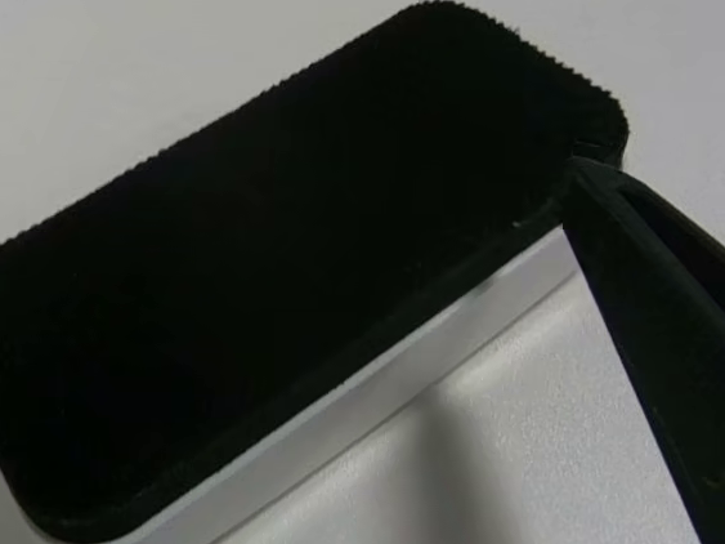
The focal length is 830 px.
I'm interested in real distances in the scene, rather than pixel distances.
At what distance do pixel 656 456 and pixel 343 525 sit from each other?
0.178 ft

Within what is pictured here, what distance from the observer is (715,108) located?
0.202 m

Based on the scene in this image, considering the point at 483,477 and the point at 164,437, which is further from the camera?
the point at 483,477

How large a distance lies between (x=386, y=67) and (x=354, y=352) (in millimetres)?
60

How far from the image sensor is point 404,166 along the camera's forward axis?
5.82 inches

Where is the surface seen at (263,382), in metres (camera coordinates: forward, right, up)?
(0.125, -0.015, -0.016)

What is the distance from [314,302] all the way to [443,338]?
0.080ft

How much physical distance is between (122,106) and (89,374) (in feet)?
0.306

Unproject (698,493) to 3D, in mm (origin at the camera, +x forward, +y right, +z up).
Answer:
(100, 34, -23)

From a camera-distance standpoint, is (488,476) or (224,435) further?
(488,476)

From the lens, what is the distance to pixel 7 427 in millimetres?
119

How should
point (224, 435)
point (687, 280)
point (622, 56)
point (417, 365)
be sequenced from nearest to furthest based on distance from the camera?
point (687, 280) → point (224, 435) → point (417, 365) → point (622, 56)

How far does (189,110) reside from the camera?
19.6cm

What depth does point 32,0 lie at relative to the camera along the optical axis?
21.7 cm

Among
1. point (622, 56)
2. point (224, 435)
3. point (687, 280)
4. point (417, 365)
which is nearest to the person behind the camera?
point (687, 280)

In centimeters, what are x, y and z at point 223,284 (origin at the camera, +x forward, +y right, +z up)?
(13.4, -2.3, -0.2)

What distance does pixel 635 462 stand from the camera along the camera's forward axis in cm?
15.6

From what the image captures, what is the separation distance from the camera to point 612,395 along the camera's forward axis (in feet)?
0.532

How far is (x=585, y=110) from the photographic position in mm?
156

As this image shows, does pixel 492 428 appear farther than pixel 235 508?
Yes

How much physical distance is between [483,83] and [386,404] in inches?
2.40

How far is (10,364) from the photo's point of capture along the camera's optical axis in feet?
0.407
